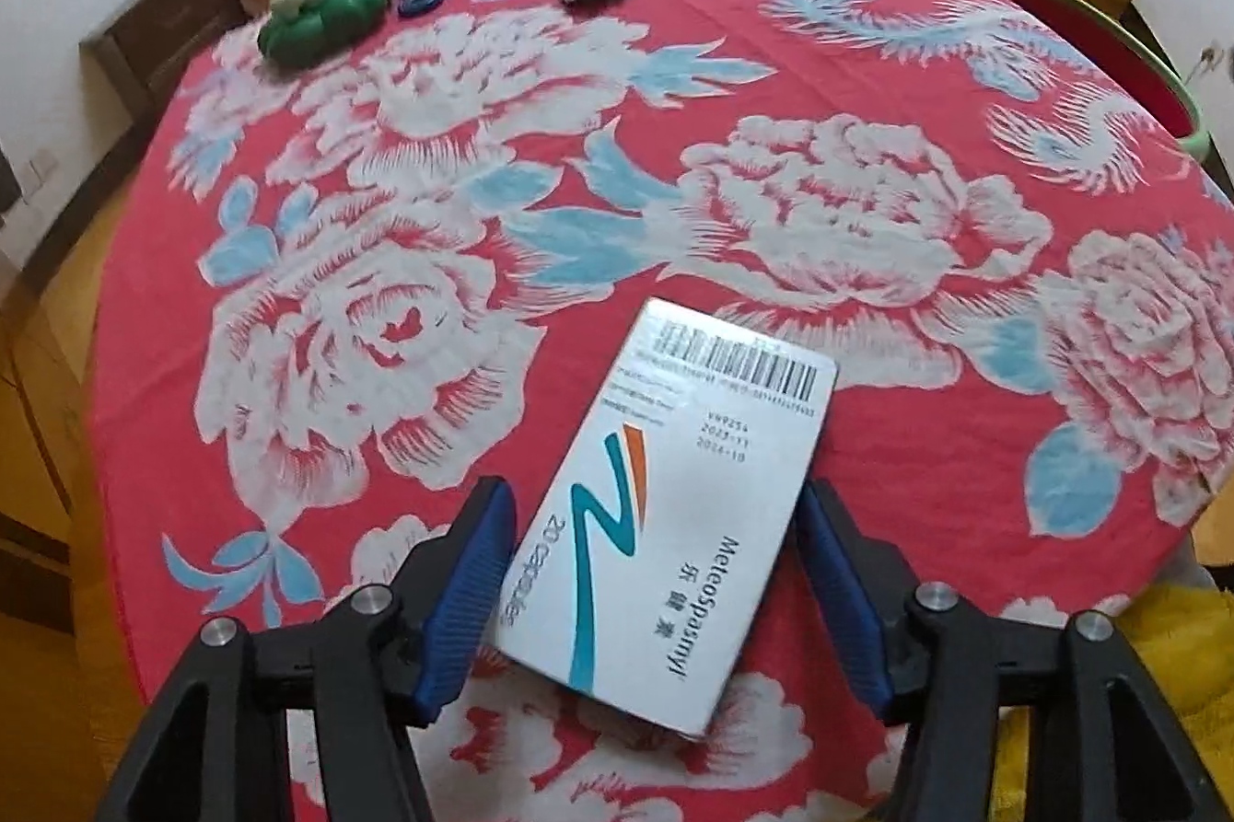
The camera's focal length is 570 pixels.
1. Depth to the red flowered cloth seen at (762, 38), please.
The red flowered cloth seen at (762, 38) sits about 23.3 cm away.
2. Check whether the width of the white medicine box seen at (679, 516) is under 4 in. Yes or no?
yes
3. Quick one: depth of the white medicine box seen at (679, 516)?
I'd estimate 11.0 cm.
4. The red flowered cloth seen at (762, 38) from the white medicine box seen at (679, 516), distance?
About 21.8 cm.
